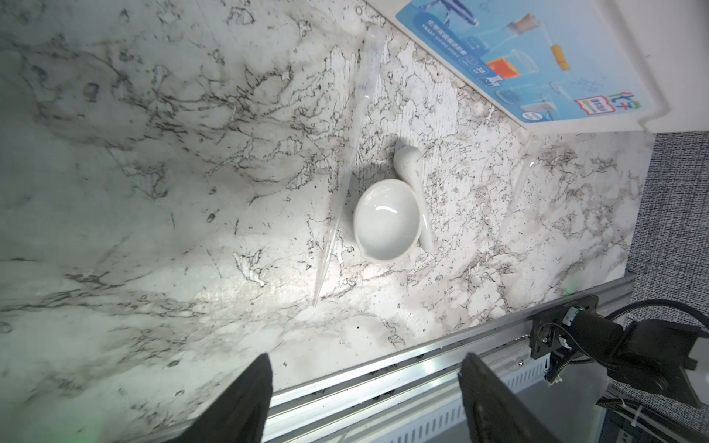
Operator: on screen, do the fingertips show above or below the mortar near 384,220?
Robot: Below.
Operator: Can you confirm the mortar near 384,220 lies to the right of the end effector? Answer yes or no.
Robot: Yes.
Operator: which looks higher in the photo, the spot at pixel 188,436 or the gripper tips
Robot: The gripper tips.
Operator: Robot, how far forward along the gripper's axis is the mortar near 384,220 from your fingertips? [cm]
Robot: 13.1 cm.
